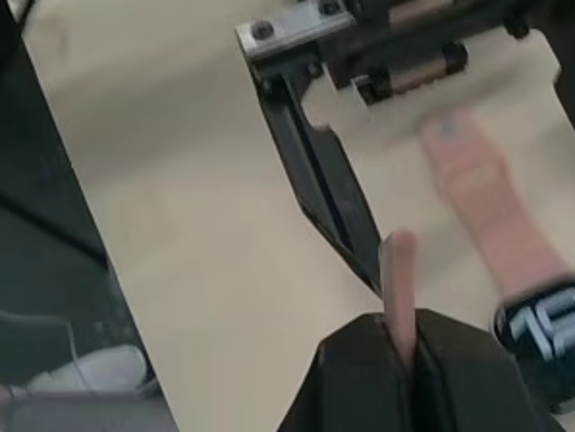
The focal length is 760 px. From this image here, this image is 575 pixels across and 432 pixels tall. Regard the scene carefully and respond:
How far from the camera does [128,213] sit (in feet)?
1.020

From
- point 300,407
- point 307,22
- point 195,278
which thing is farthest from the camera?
point 195,278

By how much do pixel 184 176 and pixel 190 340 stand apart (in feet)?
0.250

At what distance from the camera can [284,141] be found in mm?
210

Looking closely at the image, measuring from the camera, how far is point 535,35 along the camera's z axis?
0.964 ft

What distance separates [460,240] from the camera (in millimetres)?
253

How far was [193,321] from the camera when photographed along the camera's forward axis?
0.887 ft

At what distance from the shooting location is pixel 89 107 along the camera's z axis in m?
0.358

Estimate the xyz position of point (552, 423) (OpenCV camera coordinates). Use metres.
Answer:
(0.025, 0.020, 0.070)

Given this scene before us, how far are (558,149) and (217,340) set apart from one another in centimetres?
13.5

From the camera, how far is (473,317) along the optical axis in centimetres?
23.5

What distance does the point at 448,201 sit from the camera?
26.3 centimetres

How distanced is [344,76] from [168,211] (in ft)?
0.347

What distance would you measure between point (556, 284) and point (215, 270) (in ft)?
0.399

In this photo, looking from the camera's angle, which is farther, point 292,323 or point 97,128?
point 97,128

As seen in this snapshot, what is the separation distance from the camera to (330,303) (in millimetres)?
255

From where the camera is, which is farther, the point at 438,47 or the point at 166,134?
the point at 166,134

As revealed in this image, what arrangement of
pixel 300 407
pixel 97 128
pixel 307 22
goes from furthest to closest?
pixel 97 128
pixel 307 22
pixel 300 407

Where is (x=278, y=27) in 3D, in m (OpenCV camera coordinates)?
(-0.002, -0.051, 0.211)

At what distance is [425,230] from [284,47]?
0.281ft

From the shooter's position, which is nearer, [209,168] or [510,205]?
[510,205]

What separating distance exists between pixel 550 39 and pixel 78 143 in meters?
0.209

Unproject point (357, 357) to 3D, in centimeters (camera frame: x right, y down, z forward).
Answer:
(0.7, 1.4, 7.6)
